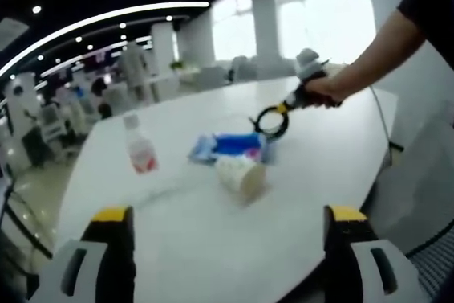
Input: To swap the white paper cup and the bottle @ (140, 149), which way should someone at the camera slide the white paper cup, left or right?
Output: left
Input: Looking at a transparency of this image from its reverse side, is the bottle @ (140, 149) to the left or right?
Output: right
